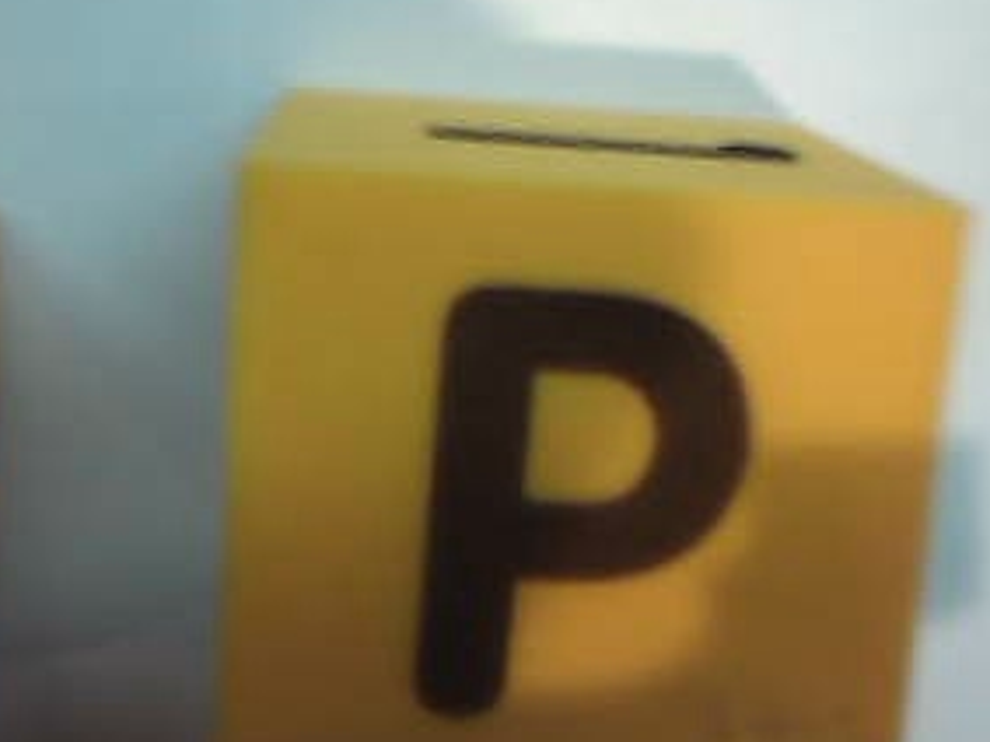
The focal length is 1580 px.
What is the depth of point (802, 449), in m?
0.109
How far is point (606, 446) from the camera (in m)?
0.107
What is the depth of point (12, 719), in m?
0.162
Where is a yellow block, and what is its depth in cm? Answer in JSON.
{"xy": [585, 379], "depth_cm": 10.7}
